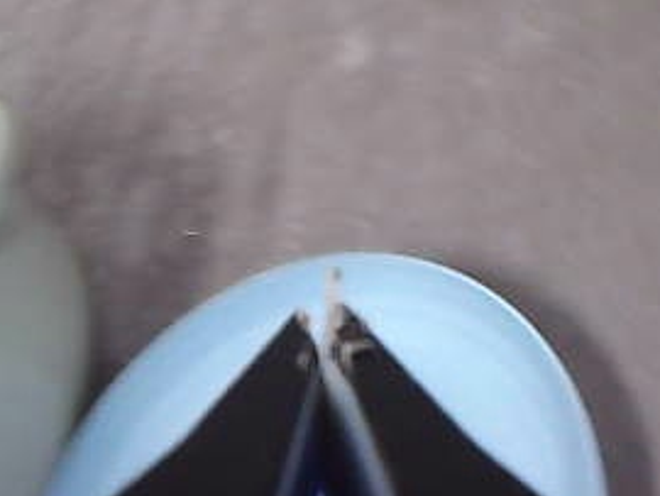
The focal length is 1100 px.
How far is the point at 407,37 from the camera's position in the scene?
49.1 centimetres

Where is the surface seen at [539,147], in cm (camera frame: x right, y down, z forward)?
(7.9, -3.8, 41.6)

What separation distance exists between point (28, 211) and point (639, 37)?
247 millimetres

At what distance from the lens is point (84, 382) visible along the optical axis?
0.42 meters

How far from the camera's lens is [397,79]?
1.568 feet

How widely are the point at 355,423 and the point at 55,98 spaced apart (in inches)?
21.05

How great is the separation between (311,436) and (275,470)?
1.7 centimetres

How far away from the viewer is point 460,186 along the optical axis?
42.4 centimetres

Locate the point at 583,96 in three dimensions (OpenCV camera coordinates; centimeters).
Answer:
(9.7, -5.8, 42.0)

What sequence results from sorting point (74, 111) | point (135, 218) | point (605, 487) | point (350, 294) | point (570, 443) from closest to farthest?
1. point (605, 487)
2. point (570, 443)
3. point (350, 294)
4. point (135, 218)
5. point (74, 111)

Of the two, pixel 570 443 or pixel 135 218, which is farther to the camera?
pixel 135 218

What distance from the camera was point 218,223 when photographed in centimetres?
47.9

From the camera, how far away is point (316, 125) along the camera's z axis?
0.48m

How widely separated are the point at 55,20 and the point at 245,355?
1.087 ft

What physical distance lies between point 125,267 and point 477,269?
0.561ft

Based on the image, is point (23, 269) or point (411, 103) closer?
point (23, 269)

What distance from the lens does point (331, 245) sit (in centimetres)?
43.9

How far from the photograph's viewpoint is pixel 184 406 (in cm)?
41.3

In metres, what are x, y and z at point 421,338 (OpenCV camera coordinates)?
(0.032, 0.031, 0.384)

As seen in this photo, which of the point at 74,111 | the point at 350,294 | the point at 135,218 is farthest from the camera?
the point at 74,111

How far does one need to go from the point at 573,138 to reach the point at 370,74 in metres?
0.11

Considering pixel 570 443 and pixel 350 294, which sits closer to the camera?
pixel 570 443

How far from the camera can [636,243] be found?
1.220 ft
